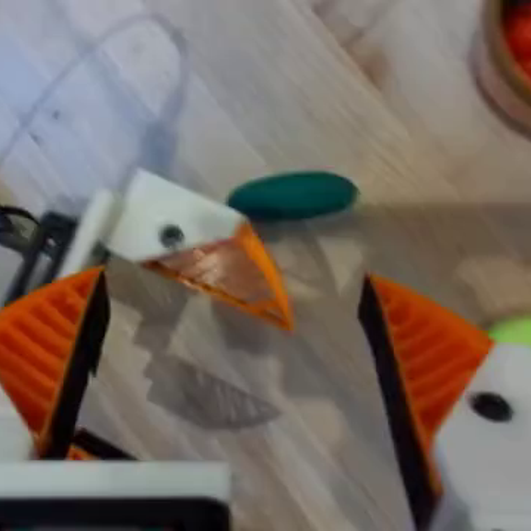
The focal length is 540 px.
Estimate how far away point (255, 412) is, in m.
0.414
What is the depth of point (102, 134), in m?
0.428
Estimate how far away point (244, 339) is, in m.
0.412
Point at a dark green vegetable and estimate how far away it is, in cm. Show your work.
Pixel: (300, 193)
Endpoints: (290, 173), (295, 218)
Span in pixels = sqrt((295 - 290)^2 + (218 - 173)^2) = 45 px
Physical span ≈ 3.1 cm
Depth = focal length * physical span / span in pixels = 540 * 3.1 / 45 = 37.2 cm
